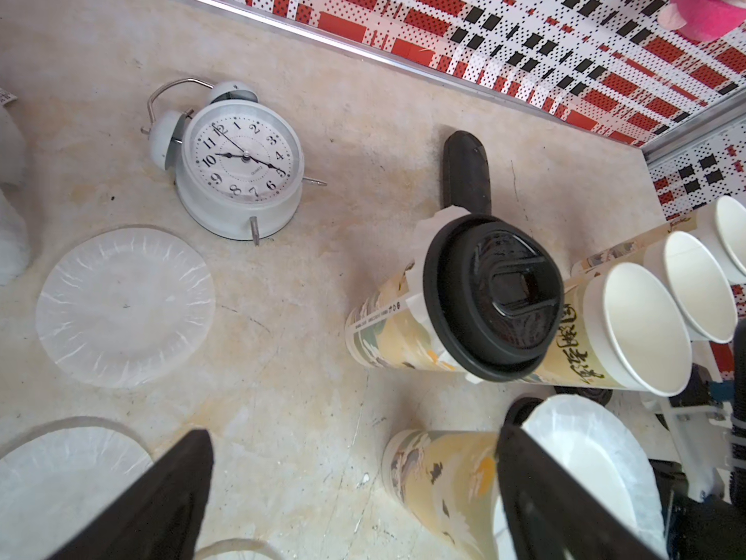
Q1. If every pixel's x is replaced by image width minus x, does the black lid then sit to the left or right of the cup?
A1. right

Q2. Putting the cup into the spot the white alarm clock currently occupies means moving it which way in the image, left or right?
A2. left

Q3. In a mirrored copy of this image, which would be further left, the white alarm clock or the black lid?
A3. the black lid

Q4. Which fits the blank to make this false, closer to or farther from: 'the white alarm clock is ___ the camera than the black lid'?
A4. closer to

Q5. In a Cartesian frame with y pointing up over the image, would subtracting the y of the black lid from the y of the white alarm clock give a positive or negative number?
A5. positive

